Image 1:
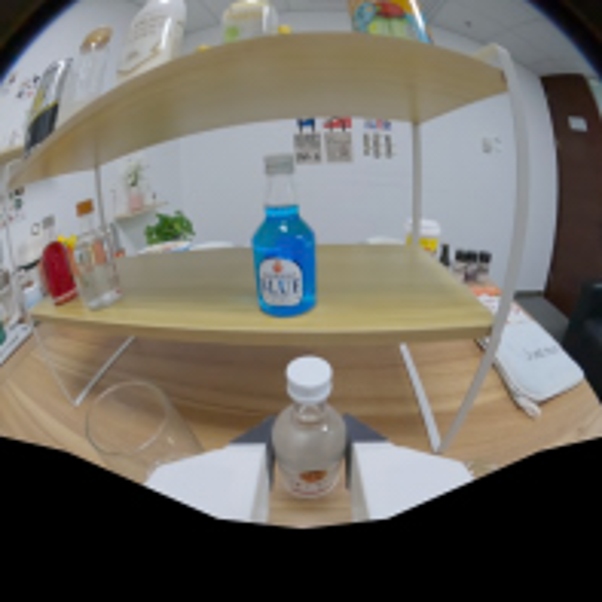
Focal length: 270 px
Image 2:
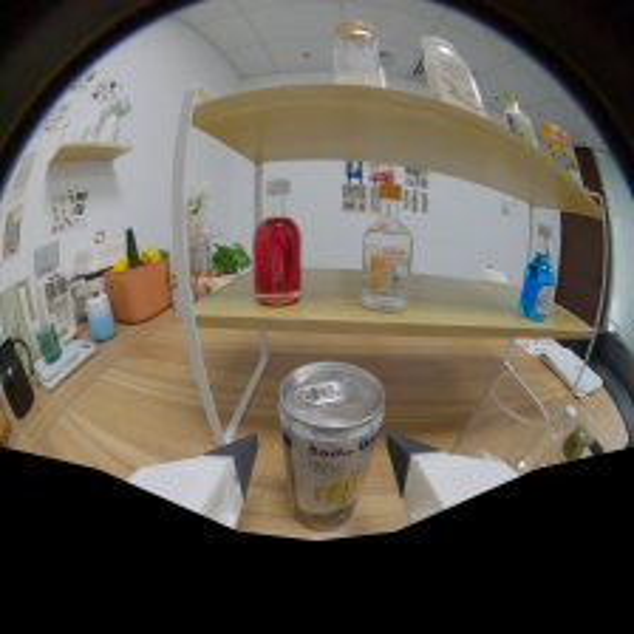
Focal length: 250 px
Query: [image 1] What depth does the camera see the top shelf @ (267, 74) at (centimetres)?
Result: About 12.1 centimetres.
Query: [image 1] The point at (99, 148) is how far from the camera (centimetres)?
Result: About 19.2 centimetres.
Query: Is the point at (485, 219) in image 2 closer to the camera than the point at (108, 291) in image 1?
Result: No.
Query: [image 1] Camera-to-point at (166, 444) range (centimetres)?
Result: About 11.3 centimetres.
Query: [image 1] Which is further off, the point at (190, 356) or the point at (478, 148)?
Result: The point at (478, 148).
